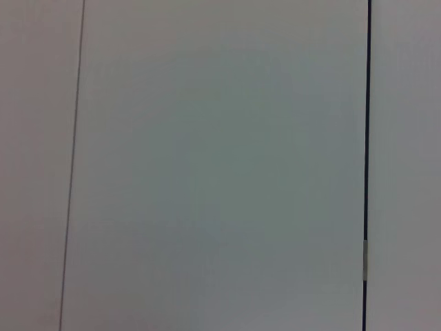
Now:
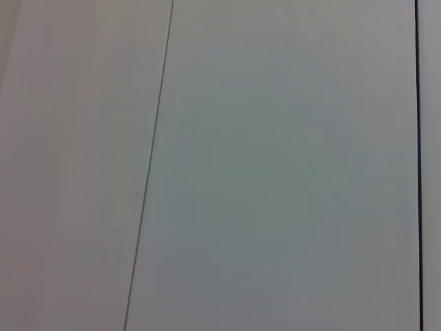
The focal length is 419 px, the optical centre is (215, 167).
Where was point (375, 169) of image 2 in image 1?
[321, 66]
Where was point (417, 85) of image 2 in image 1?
out of view
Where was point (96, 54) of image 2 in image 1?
out of view
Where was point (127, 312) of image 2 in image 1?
[64, 234]
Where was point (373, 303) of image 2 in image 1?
[316, 207]
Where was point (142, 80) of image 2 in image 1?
out of view
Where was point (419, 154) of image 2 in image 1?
[367, 46]
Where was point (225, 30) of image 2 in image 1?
out of view
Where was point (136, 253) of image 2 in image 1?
[69, 172]
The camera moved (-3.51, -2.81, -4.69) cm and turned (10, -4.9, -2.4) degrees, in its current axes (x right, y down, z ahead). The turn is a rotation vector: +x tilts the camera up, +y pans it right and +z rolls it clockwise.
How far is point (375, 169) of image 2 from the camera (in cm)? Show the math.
In image 1: (321, 66)
Lens distortion: small
With the camera's turn undone = (321, 66) rotated by (-10, 4.9, 2.4) degrees = (360, 145)
Parallax in y = 145 - 169 = -24 px
Pixels from centre = 145 - 167 = -22 px
Depth = (focal length * move down - pixels from centre * move ahead) / parallax = (419 * (-2.81) - (-22) * (-4.69)) / (-24) = (-1177.39 - 103.18) / (-24) = -1280.57 / (-24) = 53.4 cm
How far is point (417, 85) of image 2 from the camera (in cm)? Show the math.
In image 1: out of view, so can't triangulate
Estimated depth ~ 54.0 cm
